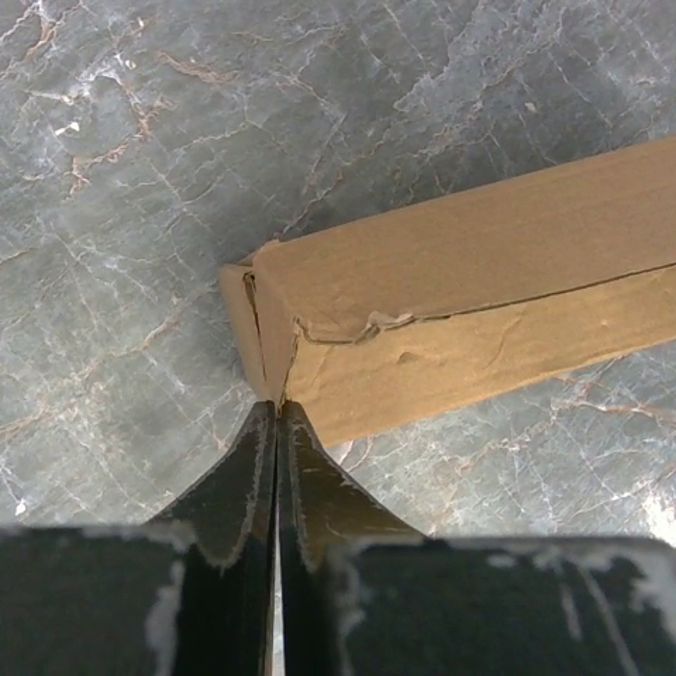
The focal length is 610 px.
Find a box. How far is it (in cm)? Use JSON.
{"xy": [531, 275], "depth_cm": 13.8}
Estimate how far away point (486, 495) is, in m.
0.28
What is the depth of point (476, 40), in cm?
24.8
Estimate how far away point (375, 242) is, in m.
0.15
